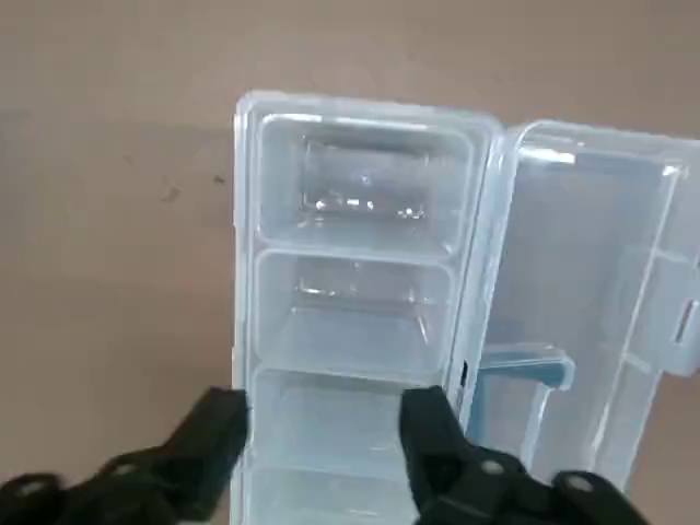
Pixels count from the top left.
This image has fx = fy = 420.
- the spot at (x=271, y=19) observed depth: 9.8 in
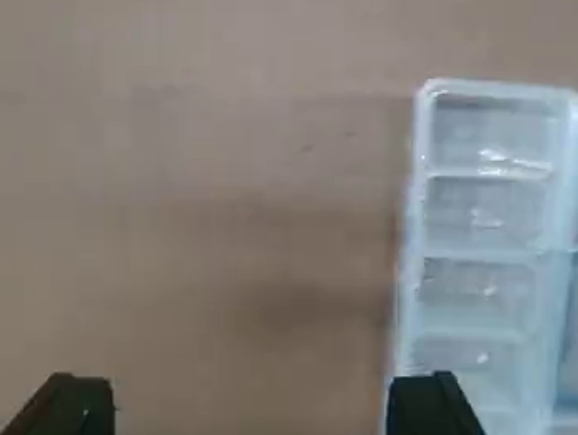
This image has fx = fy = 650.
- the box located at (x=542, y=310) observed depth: 18.4 in
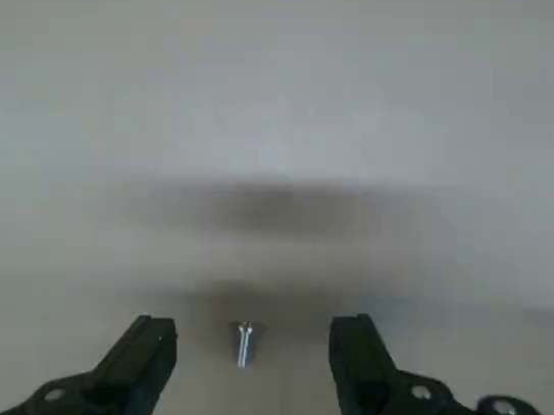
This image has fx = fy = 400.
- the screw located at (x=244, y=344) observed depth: 10.0 in
